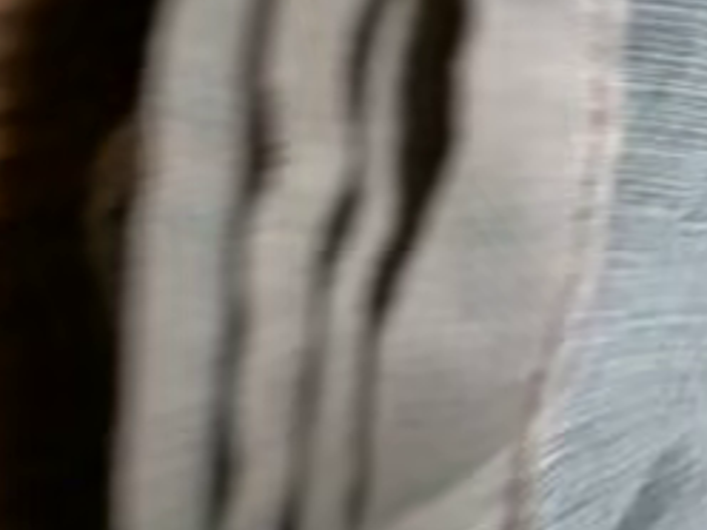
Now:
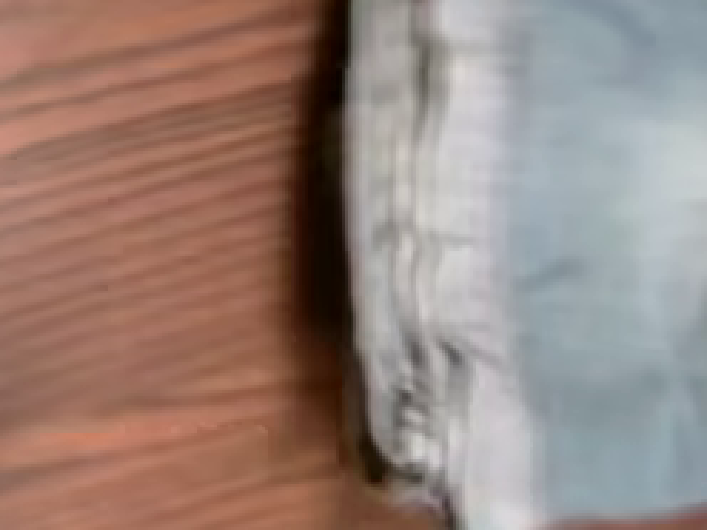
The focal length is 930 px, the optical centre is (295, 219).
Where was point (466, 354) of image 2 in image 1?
out of view
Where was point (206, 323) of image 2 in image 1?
out of view
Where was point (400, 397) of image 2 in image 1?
out of view
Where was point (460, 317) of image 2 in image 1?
out of view
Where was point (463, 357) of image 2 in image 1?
out of view
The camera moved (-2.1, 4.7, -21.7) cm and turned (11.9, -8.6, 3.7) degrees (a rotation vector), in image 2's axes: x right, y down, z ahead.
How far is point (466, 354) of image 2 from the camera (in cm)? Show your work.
Match in image 1: out of view, so can't triangulate
Depth ≈ 29.4 cm
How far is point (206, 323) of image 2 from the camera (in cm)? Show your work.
Match in image 1: out of view, so can't triangulate
Depth ≈ 29.6 cm
